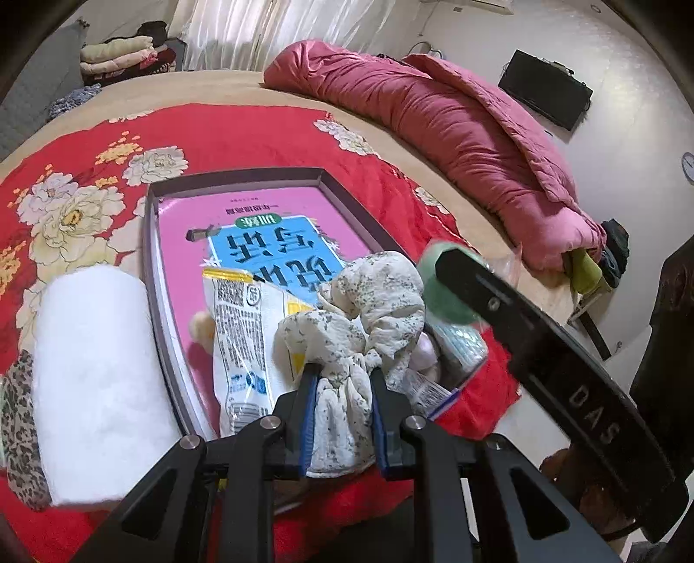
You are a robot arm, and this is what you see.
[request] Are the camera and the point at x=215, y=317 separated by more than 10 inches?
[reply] no
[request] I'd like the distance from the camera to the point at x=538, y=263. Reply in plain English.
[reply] I'd estimate 17.1 inches.
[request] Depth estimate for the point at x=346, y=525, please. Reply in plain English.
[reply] The depth is 5.0 inches.
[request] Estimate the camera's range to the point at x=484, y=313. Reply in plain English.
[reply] The point at x=484, y=313 sits about 3.9 inches away.
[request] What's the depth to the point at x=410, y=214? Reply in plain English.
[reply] Depth: 14.5 inches.
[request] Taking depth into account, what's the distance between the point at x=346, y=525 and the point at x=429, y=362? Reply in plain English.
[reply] My estimate is 5.2 inches.
